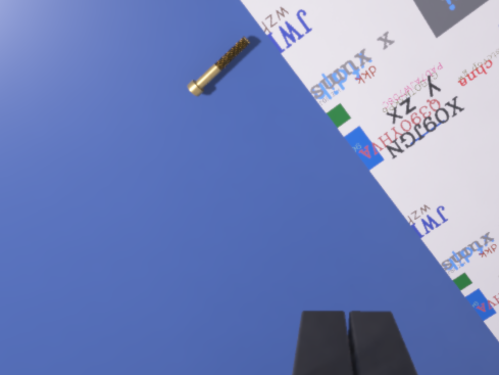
<question>Which way should you move, and how far in each direction, so you point directly at the book at (x=485, y=99)? Tell me briefly.</question>
<answer>You'd go 5.9 cm right and 4.1 cm up.</answer>
<question>What up/down adjustment of the end effector, in its own frame, centers it on the bolt at (x=216, y=67)? Tell me briefly.</question>
<answer>Approximately 5.2 cm up.</answer>
<question>Moving forward 16 cm along where it's aimed, does the hand stay short of the book at (x=485, y=99)? Write 1 for yes and 0 for no.</question>
<answer>0</answer>
<question>Is the point at (x=4, y=154) inside 33 cm of the manipulator's finger tips? Write 1 for yes and 0 for no.</question>
<answer>1</answer>
<question>If the end effector travels 22 cm straight along where it's pointed, does it stop short of the bolt at (x=216, y=67)? Write 1 for yes and 0 for no.</question>
<answer>0</answer>
<question>how far from the point at (x=426, y=371) are the gripper tips right now
Tell me briefly.</question>
<answer>Roughly 18.1 cm.</answer>
<question>Exercise: find the lateral displacement from the fingertips to the bolt at (x=216, y=67). Tell me briefly.</question>
<answer>Close to 4.4 cm left.</answer>
